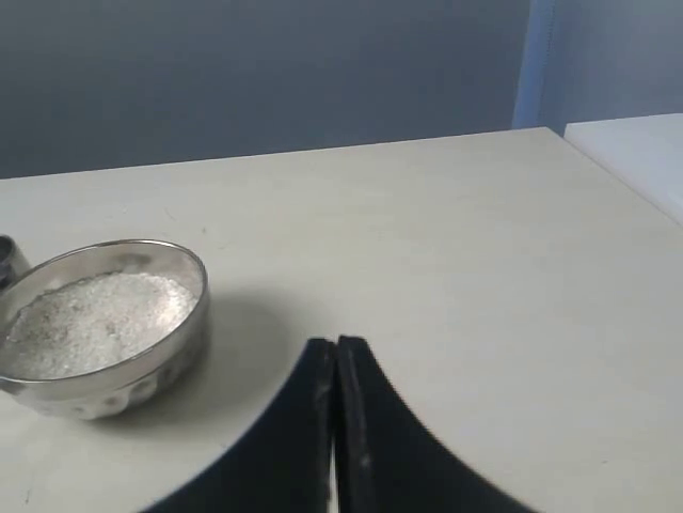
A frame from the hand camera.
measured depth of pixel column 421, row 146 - 70.2 centimetres
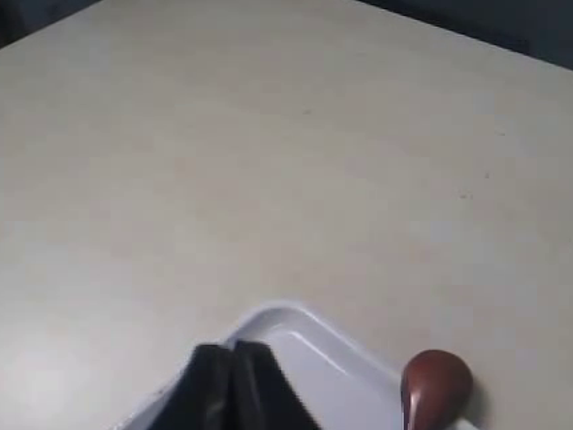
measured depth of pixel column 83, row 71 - 77.5 centimetres
